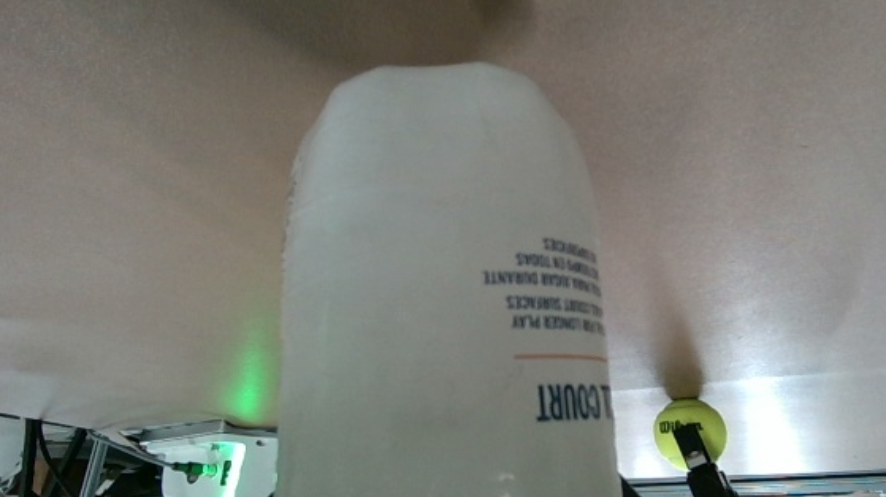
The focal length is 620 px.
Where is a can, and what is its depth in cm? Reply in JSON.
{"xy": [441, 361], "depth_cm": 10.4}
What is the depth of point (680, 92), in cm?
19.5
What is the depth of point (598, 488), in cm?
11.1
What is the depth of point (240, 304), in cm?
35.6
